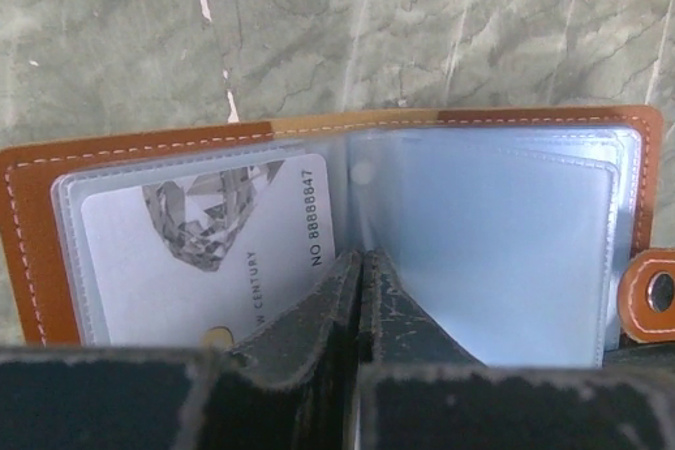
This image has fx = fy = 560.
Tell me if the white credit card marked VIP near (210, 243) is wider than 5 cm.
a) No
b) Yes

a

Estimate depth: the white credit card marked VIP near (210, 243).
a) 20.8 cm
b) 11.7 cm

b

